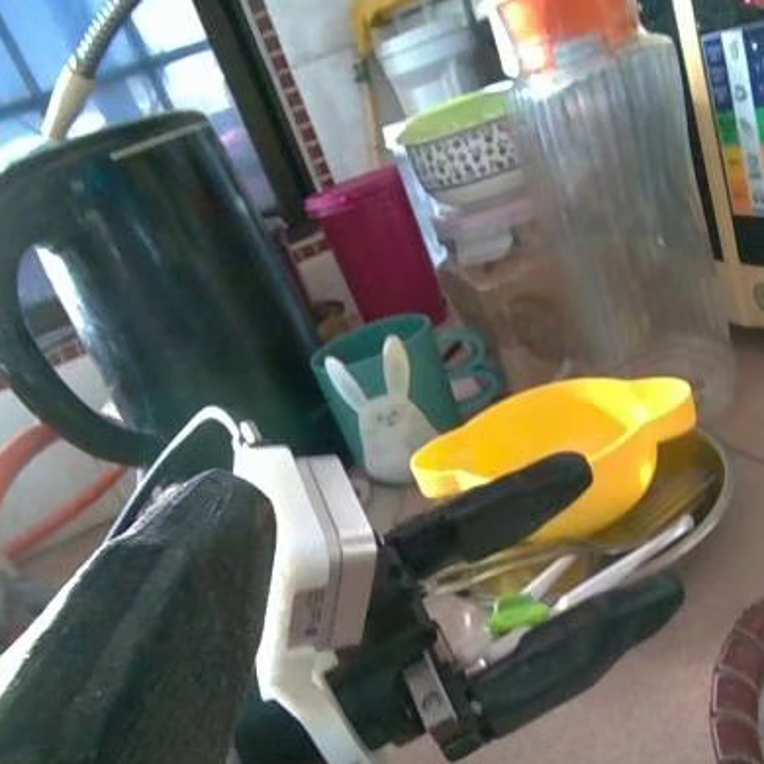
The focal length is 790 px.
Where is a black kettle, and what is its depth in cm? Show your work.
Pixel: (175, 288)
Edge pixels: (5, 373), (282, 260)
Span in pixels = sqrt((282 - 5)^2 + (373 - 260)^2) = 299 px
Real span: about 18.7 cm
Depth = focal length * real span / span in pixels = 790 * 18.7 / 299 = 49.4 cm
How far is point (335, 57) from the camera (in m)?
0.891
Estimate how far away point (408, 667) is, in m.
0.230
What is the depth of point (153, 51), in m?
0.879
